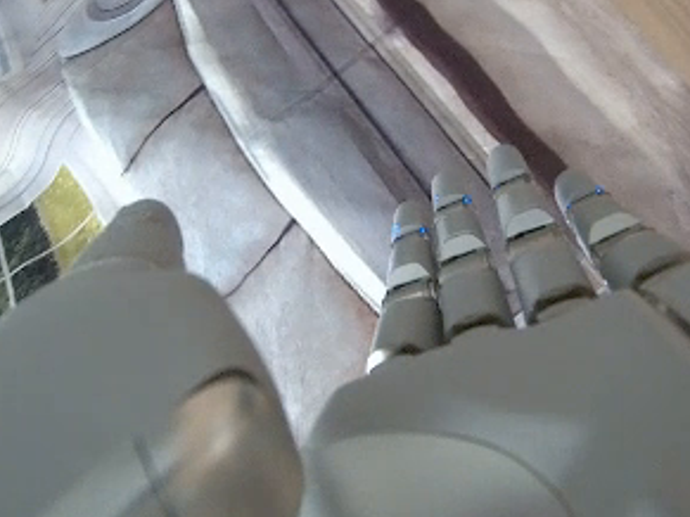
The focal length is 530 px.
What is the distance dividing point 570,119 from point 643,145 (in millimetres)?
68

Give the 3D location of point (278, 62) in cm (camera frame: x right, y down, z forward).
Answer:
(-7.2, -20.1, 57.6)

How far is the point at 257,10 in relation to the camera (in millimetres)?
604

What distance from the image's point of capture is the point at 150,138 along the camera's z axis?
608 millimetres

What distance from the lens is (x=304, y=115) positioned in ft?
1.788

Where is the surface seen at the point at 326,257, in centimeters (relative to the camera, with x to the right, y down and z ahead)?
(-1.7, -0.3, 53.1)

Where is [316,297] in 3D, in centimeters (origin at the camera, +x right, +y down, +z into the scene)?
(-2.6, 3.4, 53.8)

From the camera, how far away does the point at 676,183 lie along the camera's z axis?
43.8 centimetres

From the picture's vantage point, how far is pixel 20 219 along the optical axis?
706 mm

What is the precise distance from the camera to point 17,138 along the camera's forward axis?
70.7 centimetres

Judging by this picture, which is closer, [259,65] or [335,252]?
[335,252]

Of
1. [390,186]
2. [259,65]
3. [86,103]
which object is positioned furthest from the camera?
[86,103]

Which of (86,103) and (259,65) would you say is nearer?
(259,65)

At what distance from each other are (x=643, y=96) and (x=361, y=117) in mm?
268

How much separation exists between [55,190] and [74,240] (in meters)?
0.072

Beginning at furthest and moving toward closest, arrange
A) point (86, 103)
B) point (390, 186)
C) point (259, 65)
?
point (86, 103) > point (259, 65) > point (390, 186)

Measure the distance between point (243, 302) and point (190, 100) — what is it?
21.6cm

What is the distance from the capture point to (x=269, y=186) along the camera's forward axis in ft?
1.801

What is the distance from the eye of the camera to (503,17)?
508 mm

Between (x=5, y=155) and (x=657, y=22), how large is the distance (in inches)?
30.63

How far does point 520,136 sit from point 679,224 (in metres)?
0.154

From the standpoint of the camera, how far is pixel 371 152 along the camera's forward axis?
514mm
